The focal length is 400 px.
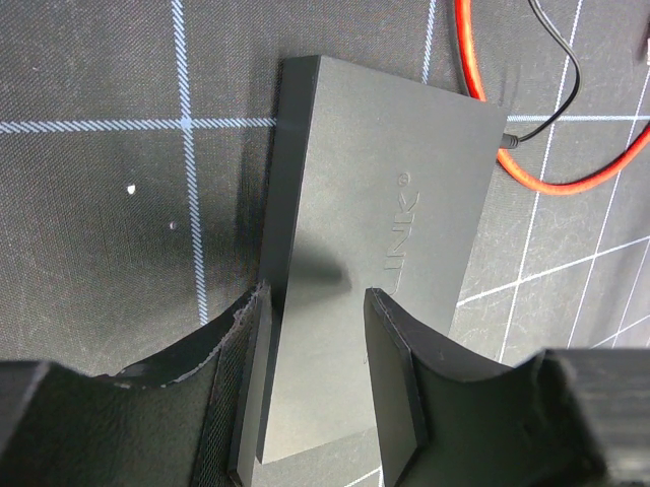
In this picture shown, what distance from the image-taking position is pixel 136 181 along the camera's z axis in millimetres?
128

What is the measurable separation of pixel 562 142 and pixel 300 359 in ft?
0.70

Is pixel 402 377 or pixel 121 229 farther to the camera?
pixel 121 229

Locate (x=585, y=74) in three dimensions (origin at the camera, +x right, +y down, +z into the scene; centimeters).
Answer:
(15.6, -10.3, 23.6)

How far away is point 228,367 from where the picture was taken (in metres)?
0.08

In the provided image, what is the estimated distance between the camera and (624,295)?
389 mm

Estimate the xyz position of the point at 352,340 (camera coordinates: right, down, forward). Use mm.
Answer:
(11, 39, 165)

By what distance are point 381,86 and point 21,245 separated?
0.405 feet

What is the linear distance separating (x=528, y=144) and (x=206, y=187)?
0.19 meters

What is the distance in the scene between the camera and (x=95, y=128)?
0.386 feet

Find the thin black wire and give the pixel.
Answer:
(577, 79)

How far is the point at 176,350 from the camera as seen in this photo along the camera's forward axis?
8.6 cm

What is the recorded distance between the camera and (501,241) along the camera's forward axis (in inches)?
9.69

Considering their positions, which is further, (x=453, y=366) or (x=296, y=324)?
(x=296, y=324)

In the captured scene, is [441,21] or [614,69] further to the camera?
[614,69]

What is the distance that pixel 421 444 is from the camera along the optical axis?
0.07 meters

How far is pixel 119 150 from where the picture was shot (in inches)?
4.82

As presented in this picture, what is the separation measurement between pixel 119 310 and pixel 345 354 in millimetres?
88
